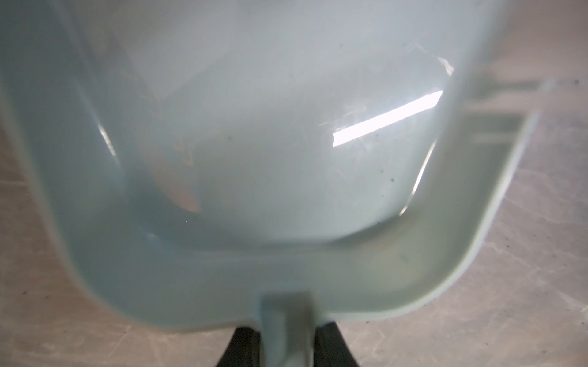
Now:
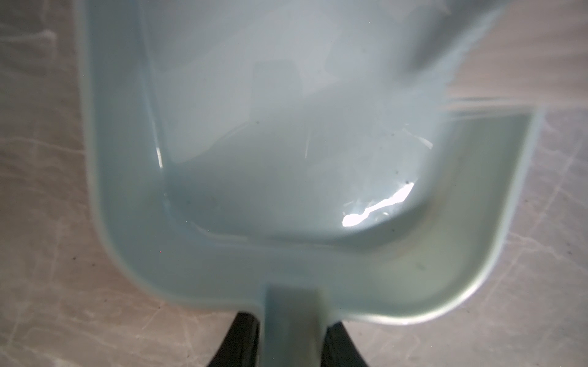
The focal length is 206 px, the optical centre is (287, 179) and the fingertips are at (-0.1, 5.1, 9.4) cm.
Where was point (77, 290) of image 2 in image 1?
[31, 324]
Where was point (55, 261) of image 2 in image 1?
[3, 298]
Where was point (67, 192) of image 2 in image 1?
[8, 226]
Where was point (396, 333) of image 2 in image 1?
[362, 331]
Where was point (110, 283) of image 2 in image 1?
[68, 314]
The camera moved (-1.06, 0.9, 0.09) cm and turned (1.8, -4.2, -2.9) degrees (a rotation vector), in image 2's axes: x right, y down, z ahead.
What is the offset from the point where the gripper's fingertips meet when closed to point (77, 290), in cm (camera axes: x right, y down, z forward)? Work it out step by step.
Match in image 1: (31, 324)
Lens distortion: small
Without the rotation = (31, 324) rotated by (-1.8, 4.2, 2.9) degrees = (55, 309)
Disparity in x = 55 − 77 = -22 px
Pixels from centre = 55 − 287 = -232 px
Depth = (focal length × move right − pixels from centre × move ahead) ÷ disparity = (206 × (-1.06) − (-232) × 0.09) ÷ (-22) = (-218.36 − (-20.88)) ÷ (-22) = -197.48 ÷ (-22) = 9.0 cm
Right of the camera ≈ -9.2 cm
Down from the camera ≈ 4.5 cm
Offset = (right, down, depth) − fingertips = (-9.2, 4.5, 9.0) − (-0.1, 5.1, 9.4) = (-9.1, -0.6, -0.4) cm
Is that point where the fingertips would close? no
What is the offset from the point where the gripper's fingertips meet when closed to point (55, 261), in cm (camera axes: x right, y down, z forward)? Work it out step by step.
Match in image 1: (3, 298)
Lens distortion: small
Without the rotation = (3, 298) rotated by (-1.8, 4.2, 2.9) degrees = (34, 282)
Disparity in x = 34 − 55 = -21 px
Pixels from centre = 34 − 287 = -253 px
Depth = (focal length × move right − pixels from centre × move ahead) ÷ disparity = (206 × (-1.06) − (-253) × 0.09) ÷ (-21) = (-218.36 − (-22.77)) ÷ (-21) = -195.59 ÷ (-21) = 9.3 cm
Right of the camera ≈ -10.5 cm
Down from the camera ≈ 3.5 cm
Offset = (right, down, depth) − fingertips = (-10.5, 3.5, 9.3) − (-0.1, 5.1, 9.4) = (-10.4, -1.6, -0.1) cm
Is that point where the fingertips would close? no
